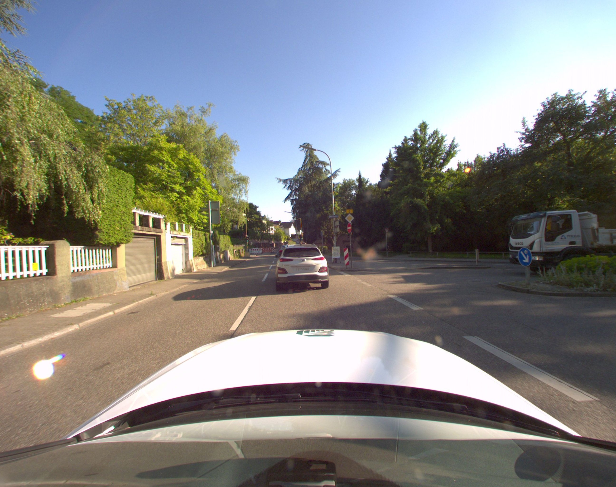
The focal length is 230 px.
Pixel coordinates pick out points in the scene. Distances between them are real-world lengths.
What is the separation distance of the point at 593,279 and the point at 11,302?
15292 millimetres

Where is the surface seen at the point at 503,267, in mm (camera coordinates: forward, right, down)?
(14117, 11724, 1539)

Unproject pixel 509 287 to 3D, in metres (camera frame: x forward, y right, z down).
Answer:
(7.25, 6.20, 1.42)

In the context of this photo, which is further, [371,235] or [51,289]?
[371,235]

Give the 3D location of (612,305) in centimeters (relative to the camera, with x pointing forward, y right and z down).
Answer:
(525, 683, 142)

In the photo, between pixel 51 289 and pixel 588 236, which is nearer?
pixel 51 289

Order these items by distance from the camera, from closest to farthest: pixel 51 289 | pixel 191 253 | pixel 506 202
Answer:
pixel 51 289 → pixel 191 253 → pixel 506 202

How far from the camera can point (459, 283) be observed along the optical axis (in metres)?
8.51

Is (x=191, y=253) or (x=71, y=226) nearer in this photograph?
(x=71, y=226)

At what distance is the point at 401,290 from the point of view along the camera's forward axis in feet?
24.0

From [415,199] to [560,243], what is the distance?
13.7 meters

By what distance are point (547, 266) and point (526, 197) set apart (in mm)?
12971

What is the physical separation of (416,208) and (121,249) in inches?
964

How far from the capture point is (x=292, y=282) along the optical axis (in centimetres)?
697

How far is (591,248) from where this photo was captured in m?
9.66

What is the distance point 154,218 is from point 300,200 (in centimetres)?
4469

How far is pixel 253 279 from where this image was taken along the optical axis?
10.8 meters

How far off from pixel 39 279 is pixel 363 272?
1152 cm

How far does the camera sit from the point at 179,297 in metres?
7.56

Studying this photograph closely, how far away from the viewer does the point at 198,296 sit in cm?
752

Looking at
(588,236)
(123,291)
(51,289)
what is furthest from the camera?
(588,236)

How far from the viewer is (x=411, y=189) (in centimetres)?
2548

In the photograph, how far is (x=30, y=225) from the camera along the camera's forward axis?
30.4 feet
